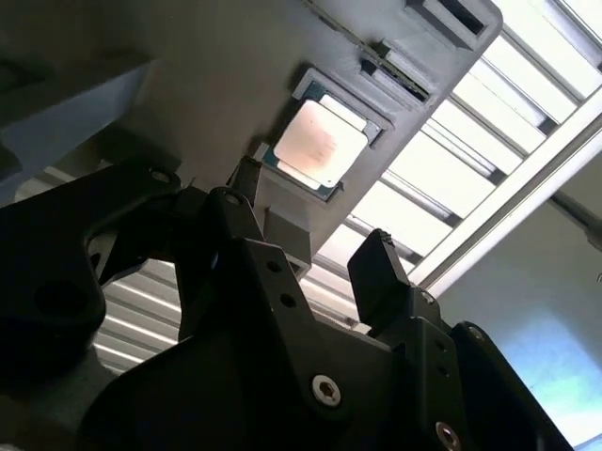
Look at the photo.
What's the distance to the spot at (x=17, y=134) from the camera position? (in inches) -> 3.9 in from the camera.
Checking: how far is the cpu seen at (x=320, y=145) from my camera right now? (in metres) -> It's roughly 0.206 m from the lens.
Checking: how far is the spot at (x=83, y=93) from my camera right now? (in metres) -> About 0.130 m from the camera.
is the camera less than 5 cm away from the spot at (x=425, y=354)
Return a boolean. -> False
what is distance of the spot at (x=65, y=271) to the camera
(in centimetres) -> About 6.4 cm.
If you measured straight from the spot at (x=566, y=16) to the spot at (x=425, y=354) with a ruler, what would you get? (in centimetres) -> 21.0 cm
